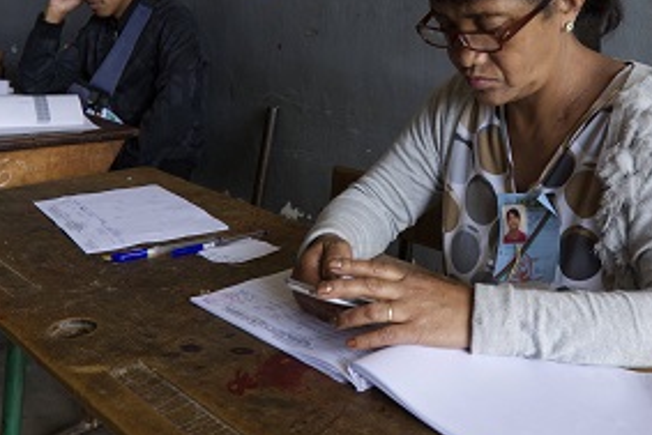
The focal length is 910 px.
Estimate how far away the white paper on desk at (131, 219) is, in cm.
154.8
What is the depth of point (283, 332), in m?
1.104
